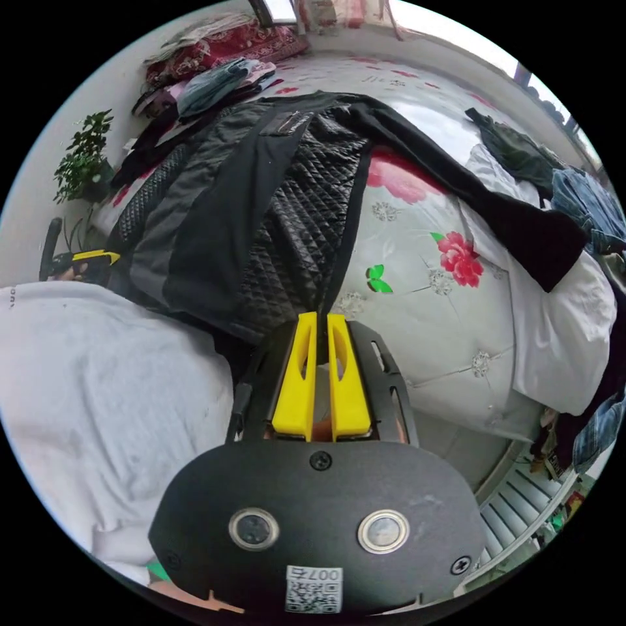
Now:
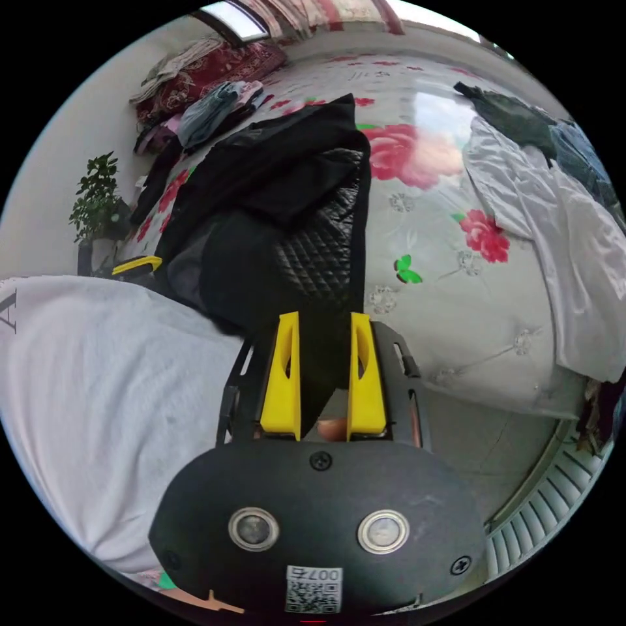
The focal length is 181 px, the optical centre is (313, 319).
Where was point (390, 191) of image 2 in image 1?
[375, 198]
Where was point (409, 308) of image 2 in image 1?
[375, 316]
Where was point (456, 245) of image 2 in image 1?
[430, 263]
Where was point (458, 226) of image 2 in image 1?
[436, 245]
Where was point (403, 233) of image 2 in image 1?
[380, 242]
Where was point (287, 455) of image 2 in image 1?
on the gripper
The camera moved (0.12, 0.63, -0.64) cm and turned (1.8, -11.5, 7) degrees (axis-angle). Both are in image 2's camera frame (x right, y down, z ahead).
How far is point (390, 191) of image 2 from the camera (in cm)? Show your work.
Match in image 1: (375, 198)
Lens distortion: too large to triangulate
Estimated depth ≈ 27.4 cm
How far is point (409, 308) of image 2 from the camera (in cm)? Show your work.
Match in image 1: (375, 316)
Lens distortion: too large to triangulate
Estimated depth ≈ 24.5 cm
